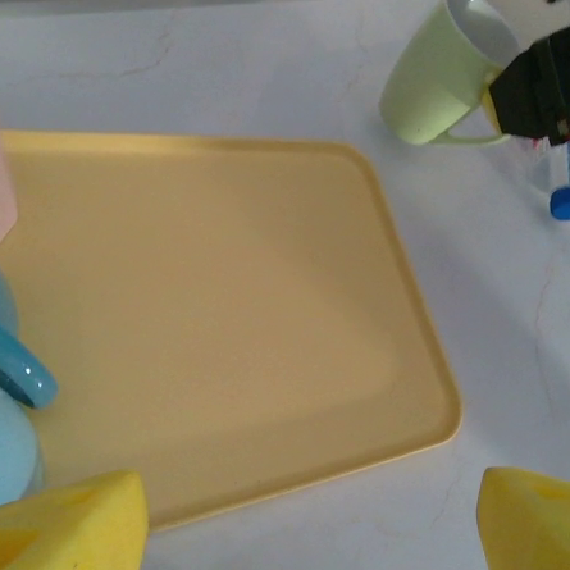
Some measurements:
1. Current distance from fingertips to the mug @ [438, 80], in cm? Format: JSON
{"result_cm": 38.9}
